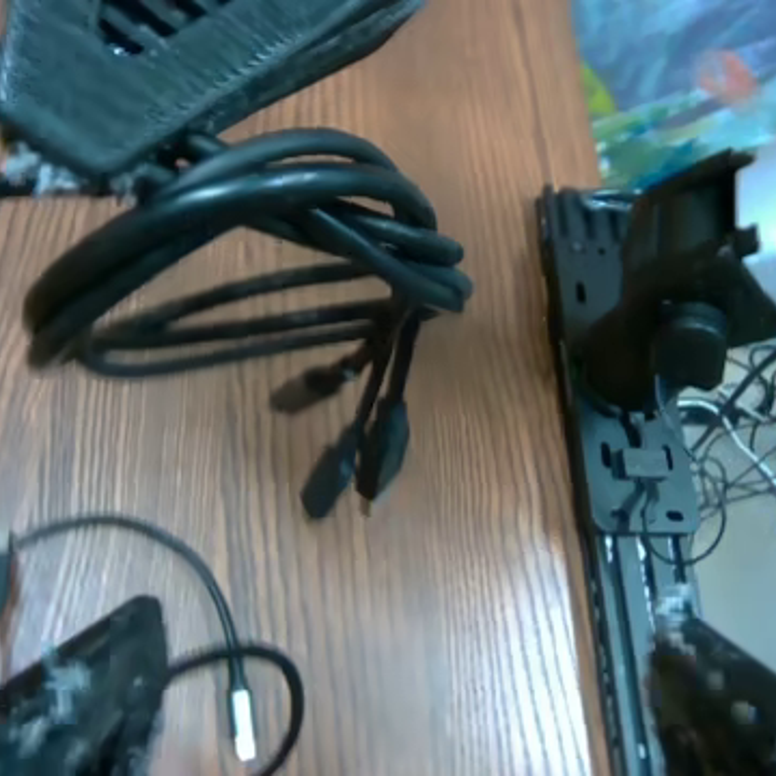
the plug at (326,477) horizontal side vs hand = left
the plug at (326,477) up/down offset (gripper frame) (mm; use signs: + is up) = -139
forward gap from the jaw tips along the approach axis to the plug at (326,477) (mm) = 251
